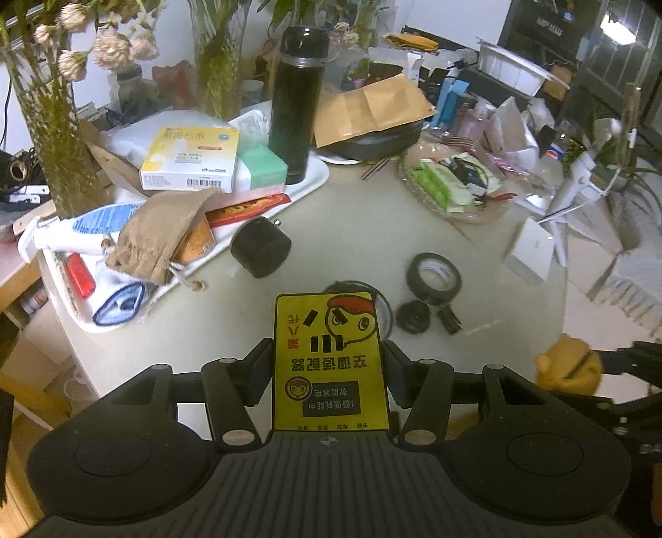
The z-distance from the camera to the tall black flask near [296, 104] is 36.6 centimetres.
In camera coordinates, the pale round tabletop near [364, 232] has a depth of 42.8 centimetres.
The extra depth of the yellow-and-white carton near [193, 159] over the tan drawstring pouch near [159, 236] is 4.3 centimetres.
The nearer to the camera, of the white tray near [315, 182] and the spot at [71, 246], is the spot at [71, 246].
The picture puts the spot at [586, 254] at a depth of 100.1 centimetres.
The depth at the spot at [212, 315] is 31.1 centimetres.
